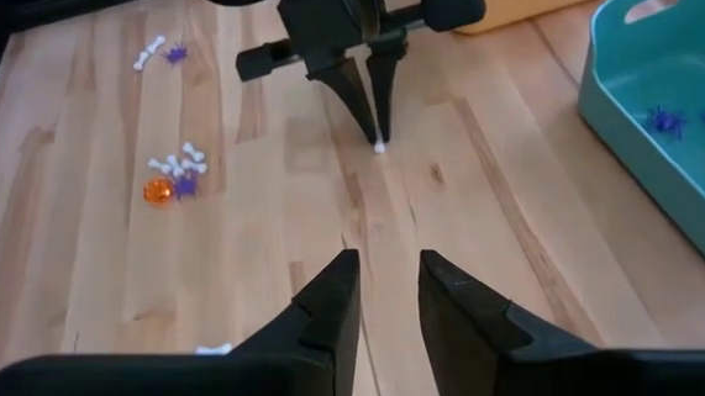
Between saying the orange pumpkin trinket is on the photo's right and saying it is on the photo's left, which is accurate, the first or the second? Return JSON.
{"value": "the second"}
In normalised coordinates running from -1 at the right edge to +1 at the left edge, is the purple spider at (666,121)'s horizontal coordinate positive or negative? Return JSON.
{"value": "negative"}
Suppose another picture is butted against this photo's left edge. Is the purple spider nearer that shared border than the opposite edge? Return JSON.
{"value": "no"}
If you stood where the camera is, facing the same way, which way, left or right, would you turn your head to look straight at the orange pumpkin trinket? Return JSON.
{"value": "left"}
